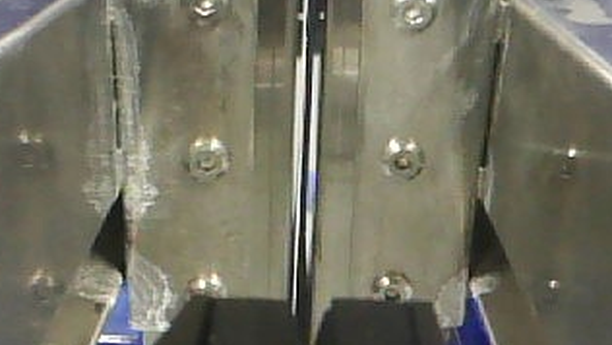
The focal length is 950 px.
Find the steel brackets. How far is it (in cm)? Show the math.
Location: (200, 125)
Edges: (124, 138), (251, 131)
Size in pixels = √((251 − 124)² + (138 − 131)²) = 127 px
True size ≈ 3.7 cm
Distance = focal length × true size / size in pixels = 950 × 3.7 / 127 = 27.7 cm
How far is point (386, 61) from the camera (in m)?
0.269
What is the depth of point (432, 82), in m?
0.272
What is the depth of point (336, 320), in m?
0.099
